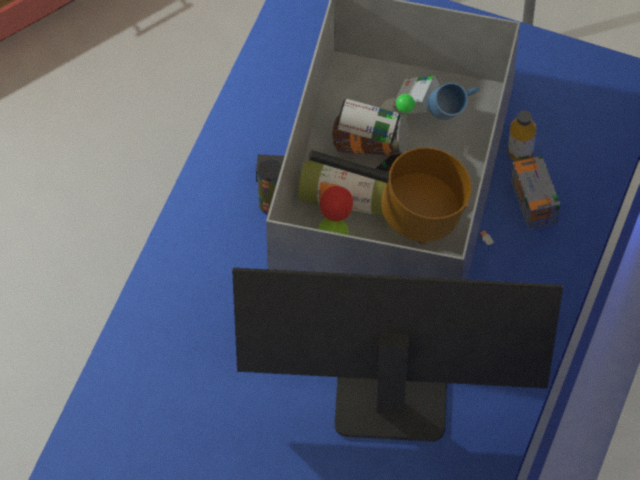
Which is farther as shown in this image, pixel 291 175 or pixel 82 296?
pixel 82 296

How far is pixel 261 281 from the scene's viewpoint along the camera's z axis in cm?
489.0

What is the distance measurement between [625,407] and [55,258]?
143.3 cm

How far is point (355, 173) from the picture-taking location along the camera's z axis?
527.9 centimetres

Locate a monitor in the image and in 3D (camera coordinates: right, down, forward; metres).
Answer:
[394, 340], at (0.142, 0.191, 5.010)

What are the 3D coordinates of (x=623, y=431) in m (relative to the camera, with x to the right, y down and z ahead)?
(0.715, 0.451, 6.198)

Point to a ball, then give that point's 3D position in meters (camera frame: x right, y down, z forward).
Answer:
[405, 103], at (0.178, -0.284, 5.485)

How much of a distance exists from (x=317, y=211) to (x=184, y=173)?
11.69 inches

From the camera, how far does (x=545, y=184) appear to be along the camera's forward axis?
5448 mm

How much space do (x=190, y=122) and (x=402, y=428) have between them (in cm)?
167.8

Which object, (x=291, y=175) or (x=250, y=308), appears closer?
(x=250, y=308)

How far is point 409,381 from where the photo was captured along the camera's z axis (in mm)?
5271

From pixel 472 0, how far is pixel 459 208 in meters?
1.603

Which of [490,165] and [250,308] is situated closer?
[250,308]

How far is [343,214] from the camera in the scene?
536.6 cm

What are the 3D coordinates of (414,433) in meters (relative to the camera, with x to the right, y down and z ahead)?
(0.187, 0.383, 5.208)

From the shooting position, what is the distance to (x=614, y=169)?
18.238 feet

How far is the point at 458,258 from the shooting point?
517.9cm

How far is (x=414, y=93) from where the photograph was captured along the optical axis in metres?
5.541
